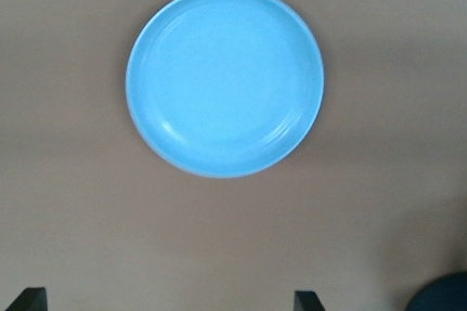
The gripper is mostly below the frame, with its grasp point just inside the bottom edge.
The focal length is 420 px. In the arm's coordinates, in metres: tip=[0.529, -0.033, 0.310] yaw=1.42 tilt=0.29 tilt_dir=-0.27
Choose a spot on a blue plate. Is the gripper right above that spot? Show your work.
Blue plate: pixel (224, 86)
Where the gripper would land: (197, 92)
Gap right in the picture ≈ 0.028 m
Gap up in the picture ≈ 0.006 m
Picture right, in the arm's axes = (cos(yaw), sin(yaw)) = (cos(1.42), sin(1.42)) = (0.150, 0.989)
Picture up, in the arm's axes = (-sin(yaw), cos(yaw)) = (-0.989, 0.150)
Move = gap right × picture right + gap up × picture up = 0.028 × (0.150, 0.989) + 0.006 × (-0.989, 0.150) = (-0.002, 0.029) m
New position = tip + move = (0.529, -0.033) + (-0.002, 0.029) = (0.527, -0.004) m
Length of the move = √((-0.002)² + 0.029²) = 0.029 m
Lined up (within 0.02 m)? 0.029 ≥ 0.02, so no
